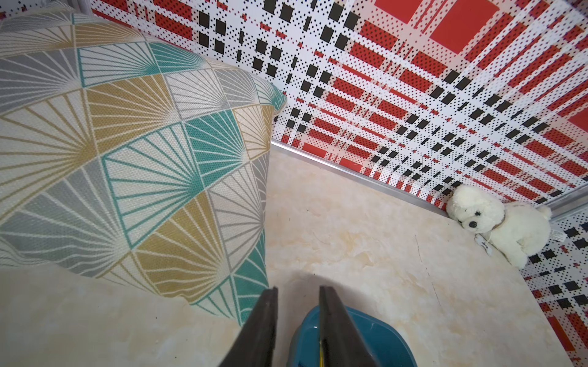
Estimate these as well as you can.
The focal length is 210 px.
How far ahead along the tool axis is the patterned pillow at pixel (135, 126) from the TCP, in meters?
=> 0.13
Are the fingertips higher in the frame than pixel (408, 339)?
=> yes
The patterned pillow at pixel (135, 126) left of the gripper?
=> yes
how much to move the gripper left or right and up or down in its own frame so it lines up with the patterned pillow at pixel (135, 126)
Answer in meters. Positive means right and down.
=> [-0.15, -0.05]
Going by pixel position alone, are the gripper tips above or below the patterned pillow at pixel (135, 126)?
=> below
